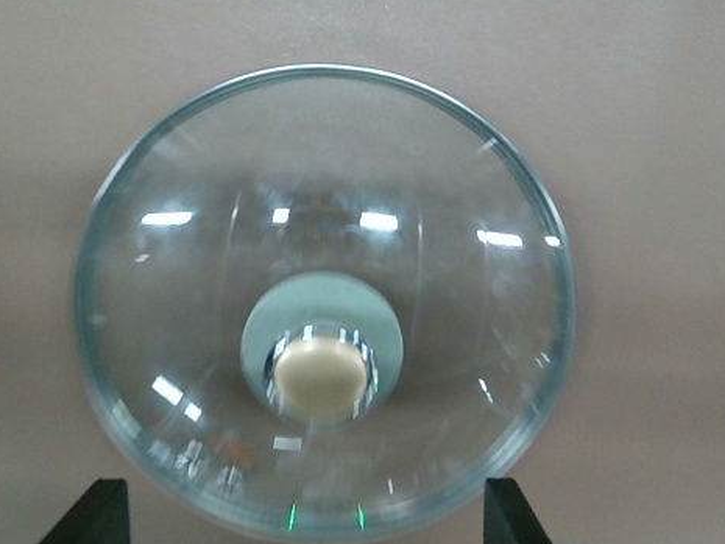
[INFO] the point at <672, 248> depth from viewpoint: 0.29 metres
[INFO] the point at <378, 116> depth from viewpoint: 0.27 metres
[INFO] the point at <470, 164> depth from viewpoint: 0.28 metres
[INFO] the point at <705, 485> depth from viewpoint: 0.33 metres
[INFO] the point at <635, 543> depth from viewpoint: 0.34 metres
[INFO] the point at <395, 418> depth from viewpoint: 0.31 metres
